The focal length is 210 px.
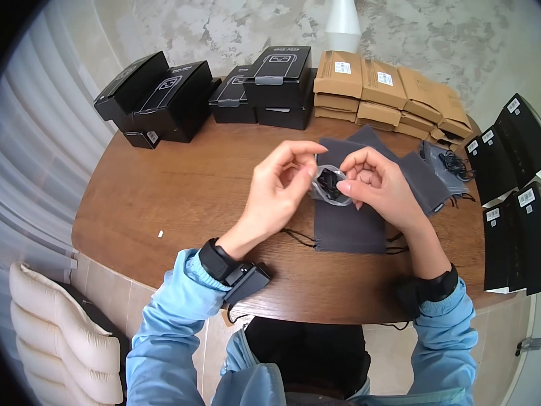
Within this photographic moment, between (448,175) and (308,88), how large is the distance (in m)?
0.349

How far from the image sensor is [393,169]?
20.5cm

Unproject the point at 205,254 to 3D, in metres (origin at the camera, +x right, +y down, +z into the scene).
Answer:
(-0.076, 0.059, 0.227)

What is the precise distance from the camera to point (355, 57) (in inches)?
13.29

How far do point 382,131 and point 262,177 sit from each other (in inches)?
12.98

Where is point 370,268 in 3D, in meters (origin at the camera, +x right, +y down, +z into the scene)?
(0.148, 0.098, 0.271)

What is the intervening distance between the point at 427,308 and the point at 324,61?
47.0cm

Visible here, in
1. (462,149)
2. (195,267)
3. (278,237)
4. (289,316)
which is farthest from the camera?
(462,149)

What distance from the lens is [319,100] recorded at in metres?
0.361

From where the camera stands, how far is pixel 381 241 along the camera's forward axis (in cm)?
28.7

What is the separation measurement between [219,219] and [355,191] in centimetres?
22.2

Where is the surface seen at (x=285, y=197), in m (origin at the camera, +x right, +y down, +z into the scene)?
(0.016, -0.006, 0.214)

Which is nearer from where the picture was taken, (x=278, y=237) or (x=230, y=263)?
(x=230, y=263)

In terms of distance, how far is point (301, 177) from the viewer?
22.3 cm

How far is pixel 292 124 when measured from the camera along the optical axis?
1.323 feet

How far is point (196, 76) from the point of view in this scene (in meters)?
0.363

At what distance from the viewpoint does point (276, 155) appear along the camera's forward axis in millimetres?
209

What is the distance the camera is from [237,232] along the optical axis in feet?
0.755

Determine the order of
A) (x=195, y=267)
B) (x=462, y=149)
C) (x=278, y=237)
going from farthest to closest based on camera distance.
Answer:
(x=462, y=149) → (x=278, y=237) → (x=195, y=267)

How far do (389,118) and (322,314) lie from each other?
14.47 inches

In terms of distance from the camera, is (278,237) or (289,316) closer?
(289,316)

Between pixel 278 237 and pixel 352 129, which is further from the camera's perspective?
pixel 352 129

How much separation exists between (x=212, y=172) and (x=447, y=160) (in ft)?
1.612
